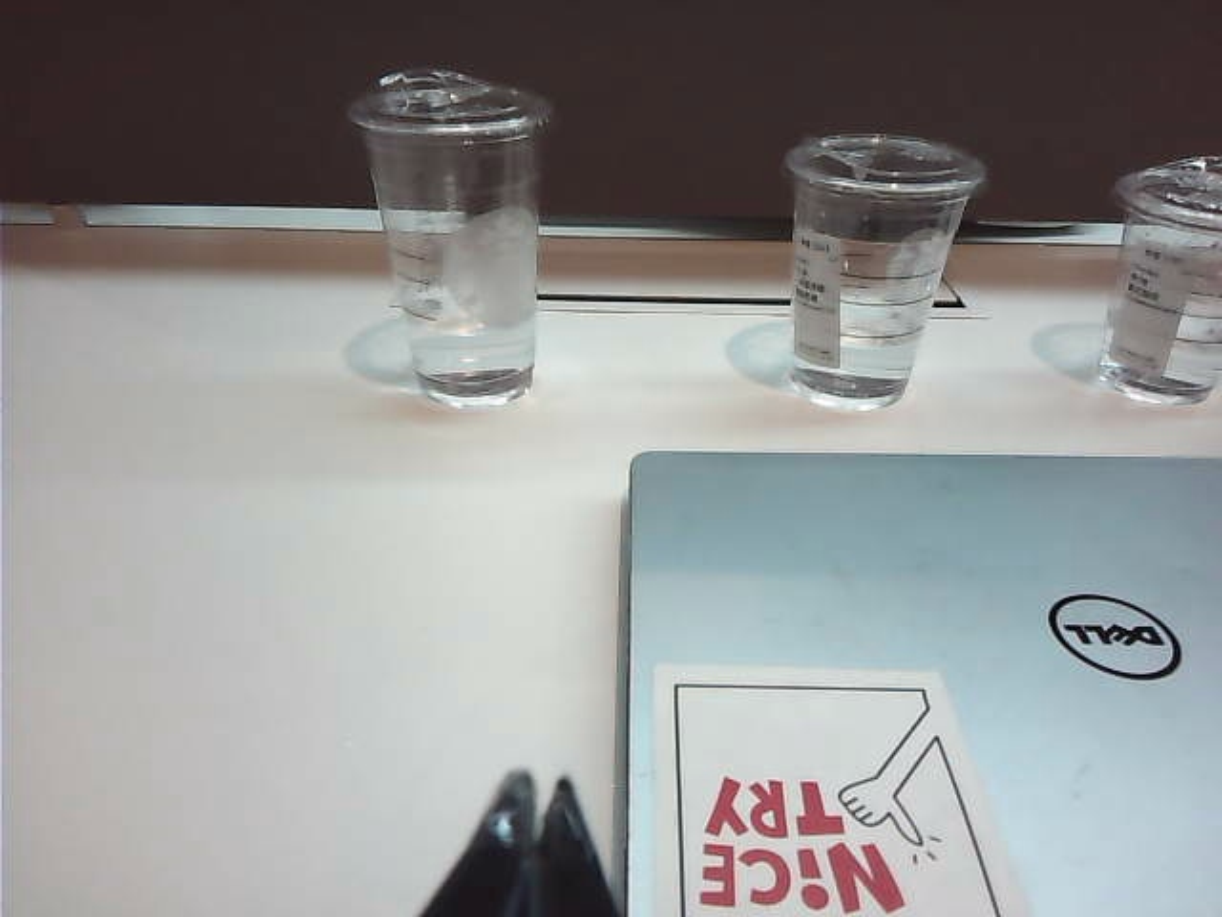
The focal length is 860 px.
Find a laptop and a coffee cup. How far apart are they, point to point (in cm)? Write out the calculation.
Laptop: at (919, 572), depth: about 32.0 cm
Coffee cup: at (877, 266), depth: about 41.5 cm
Gap in the image plane: about 13.5 cm
Depth gap = 41.5 - 32.0 = 9.5 cm
Total distance = sqrt(gap in the image plane^2 + depth gap^2) = sqrt(13.5^2 + 9.5^2) = 16.5 cm
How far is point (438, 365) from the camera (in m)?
0.46
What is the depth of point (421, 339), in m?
0.45
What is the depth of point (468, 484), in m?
0.40
